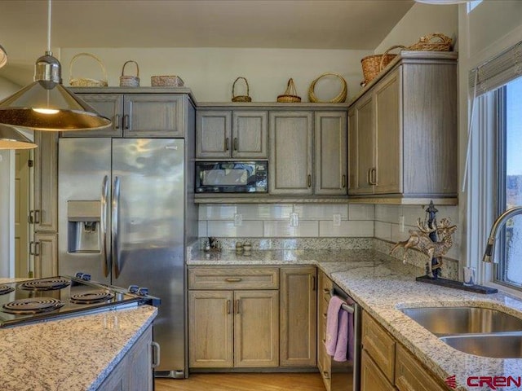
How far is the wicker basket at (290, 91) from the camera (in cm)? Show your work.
Endpoints: (290, 77), (290, 103)
Real size ≈ 21.8 cm
Size in the image = 103 − 77 = 26 px
Focal length ≈ 370 px
Distance = focal length × real size ÷ size in the image = 370 × 21.8 ÷ 26 = 310.2 cm
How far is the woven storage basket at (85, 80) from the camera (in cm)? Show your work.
Endpoints: (69, 69), (105, 69)
Real size ≈ 29.2 cm
Size in the image = 105 − 69 = 36 px
Distance = focal length × real size ÷ size in the image = 370 × 29.2 ÷ 36 = 300.1 cm
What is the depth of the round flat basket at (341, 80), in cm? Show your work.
Endpoints: (308, 89), (347, 88)
Real size ≈ 35.5 cm
Size in the image = √((347 − 308)² + (89 − 88)²) = 39 px
Distance = focal length × real size ÷ size in the image = 370 × 35.5 ÷ 39 = 336.8 cm
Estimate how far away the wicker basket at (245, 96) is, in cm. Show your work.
Endpoints: (241, 76), (241, 102)
Real size ≈ 22.9 cm
Size in the image = 102 − 76 = 26 px
Distance = focal length × real size ÷ size in the image = 370 × 22.9 ÷ 26 = 325.9 cm
